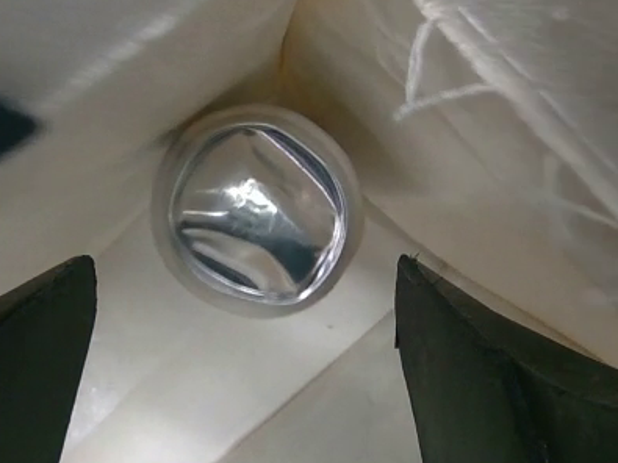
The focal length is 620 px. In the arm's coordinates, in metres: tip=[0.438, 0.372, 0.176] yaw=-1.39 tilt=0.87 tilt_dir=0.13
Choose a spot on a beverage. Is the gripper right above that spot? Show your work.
Beverage: pixel (252, 210)
Going straight down, the gripper lands at: (241, 267)
Gap right in the picture: about 0.003 m
Gap up in the picture: about 0.014 m
Picture right, in the arm's axes = (cos(yaw), sin(yaw)) = (cos(-1.39), sin(-1.39)) = (0.180, -0.984)
Picture up, in the arm's axes = (-sin(yaw), cos(yaw)) = (0.984, 0.180)
Move = gap right * picture right + gap up * picture up = 0.003 * (0.180, -0.984) + 0.014 * (0.984, 0.180) = (0.014, 0.000) m
New position = tip + move = (0.438, 0.372) + (0.014, 0.000) = (0.452, 0.372) m
Length of the move = sqrt(0.014^2 + 0.000^2) = 0.014 m
Lined up (within 0.02 m)? 0.014 < 0.02, so yes
